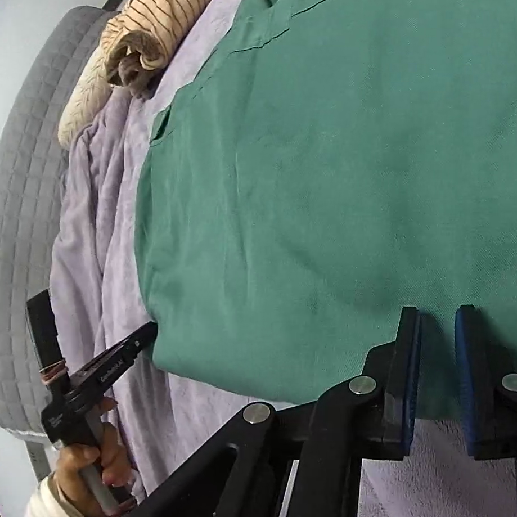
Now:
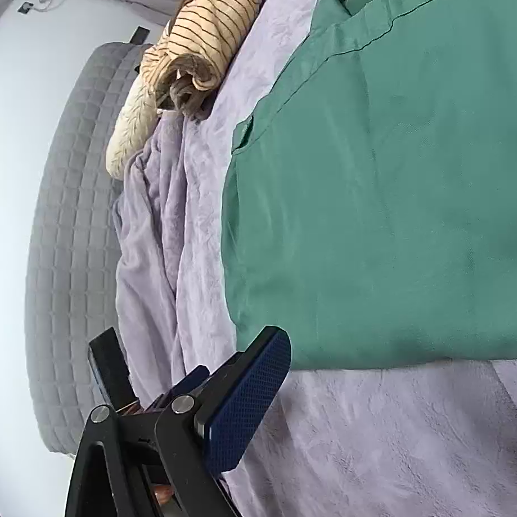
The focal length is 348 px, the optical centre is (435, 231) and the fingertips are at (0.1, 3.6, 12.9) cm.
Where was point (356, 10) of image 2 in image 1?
[273, 2]
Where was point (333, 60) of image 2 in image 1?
[233, 57]
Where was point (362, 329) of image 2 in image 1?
[217, 351]
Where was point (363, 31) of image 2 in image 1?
[268, 27]
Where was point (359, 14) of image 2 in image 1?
[272, 7]
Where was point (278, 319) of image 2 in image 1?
[165, 322]
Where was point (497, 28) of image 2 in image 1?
[386, 29]
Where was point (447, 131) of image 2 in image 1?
[305, 153]
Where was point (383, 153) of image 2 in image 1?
[241, 170]
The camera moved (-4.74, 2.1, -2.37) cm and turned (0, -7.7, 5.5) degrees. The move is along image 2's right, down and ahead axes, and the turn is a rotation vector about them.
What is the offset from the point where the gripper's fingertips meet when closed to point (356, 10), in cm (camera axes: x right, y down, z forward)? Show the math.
Match in image 1: (273, 2)
Lens distortion: too large to triangulate
Depth ≈ 25.3 cm
Right of the camera ≈ -6.9 cm
Down from the camera ≈ -19.3 cm
Offset = (right, down, depth) − fingertips = (-6.9, -19.3, 25.3) − (0.1, 3.6, 12.9) = (-7.0, -22.9, 12.4) cm
Between the fingers? no
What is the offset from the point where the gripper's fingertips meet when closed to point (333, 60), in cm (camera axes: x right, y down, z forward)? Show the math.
Match in image 1: (233, 57)
Lens distortion: too large to triangulate
Depth ≈ 25.9 cm
Right of the camera ≈ -8.6 cm
Down from the camera ≈ -14.4 cm
Offset = (right, down, depth) − fingertips = (-8.6, -14.4, 25.9) − (0.1, 3.6, 12.9) = (-8.7, -18.0, 13.0) cm
Between the fingers? no
